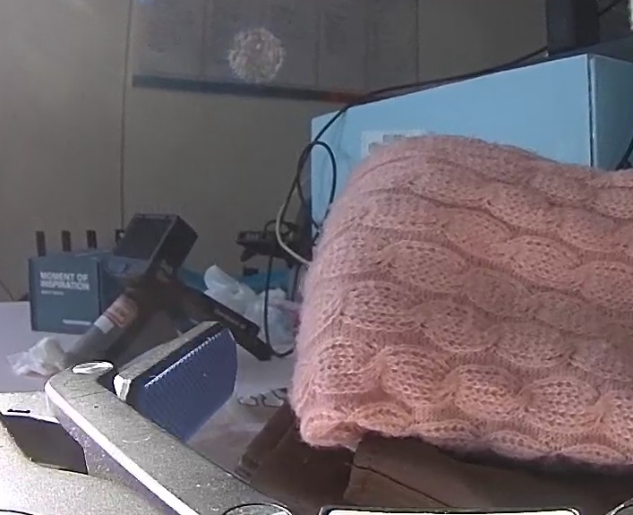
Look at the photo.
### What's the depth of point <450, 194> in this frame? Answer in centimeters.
26 centimeters

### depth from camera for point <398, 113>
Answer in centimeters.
68 centimeters

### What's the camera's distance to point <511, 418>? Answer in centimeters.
22 centimeters

